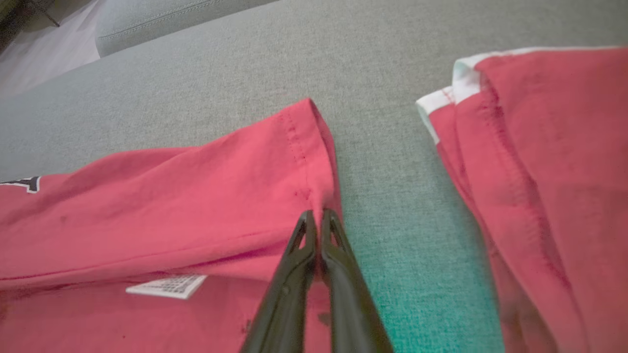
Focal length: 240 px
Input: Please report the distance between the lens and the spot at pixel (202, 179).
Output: approx. 13.4 cm
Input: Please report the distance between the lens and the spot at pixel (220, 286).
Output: approx. 11.9 cm
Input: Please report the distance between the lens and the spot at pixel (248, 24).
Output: approx. 24.2 cm
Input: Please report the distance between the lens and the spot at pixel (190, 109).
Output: approx. 19.2 cm
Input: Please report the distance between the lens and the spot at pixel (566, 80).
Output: approx. 8.2 cm
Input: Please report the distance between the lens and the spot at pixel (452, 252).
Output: approx. 11.5 cm
